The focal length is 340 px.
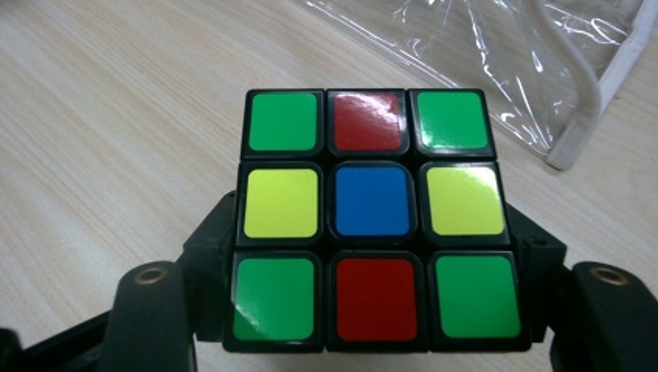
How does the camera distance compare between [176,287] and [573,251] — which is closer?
[176,287]

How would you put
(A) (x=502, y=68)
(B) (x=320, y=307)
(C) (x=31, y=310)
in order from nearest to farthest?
(B) (x=320, y=307), (C) (x=31, y=310), (A) (x=502, y=68)

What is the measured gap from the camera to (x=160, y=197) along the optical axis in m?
0.156

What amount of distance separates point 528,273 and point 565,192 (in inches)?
4.71

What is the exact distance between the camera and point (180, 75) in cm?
18.4

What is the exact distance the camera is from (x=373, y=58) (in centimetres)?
19.1

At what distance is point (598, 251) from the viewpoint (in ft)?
0.493

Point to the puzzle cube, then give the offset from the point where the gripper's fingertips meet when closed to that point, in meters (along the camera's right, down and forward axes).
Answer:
(373, 216), offset (0.000, -0.001, -0.047)

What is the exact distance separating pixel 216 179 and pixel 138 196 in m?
0.036

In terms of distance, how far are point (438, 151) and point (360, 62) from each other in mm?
137

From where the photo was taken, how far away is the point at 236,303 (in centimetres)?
6.2

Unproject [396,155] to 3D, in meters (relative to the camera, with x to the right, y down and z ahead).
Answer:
(0.014, -0.006, 0.069)

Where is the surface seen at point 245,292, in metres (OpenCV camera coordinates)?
(-0.015, 0.020, 0.063)

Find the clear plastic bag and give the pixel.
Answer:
(497, 62)

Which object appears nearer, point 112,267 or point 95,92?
point 112,267

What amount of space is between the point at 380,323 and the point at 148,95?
17.4 cm

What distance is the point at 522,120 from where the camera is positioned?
17.7 centimetres

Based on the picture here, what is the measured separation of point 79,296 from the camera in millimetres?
138

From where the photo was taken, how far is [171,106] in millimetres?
175
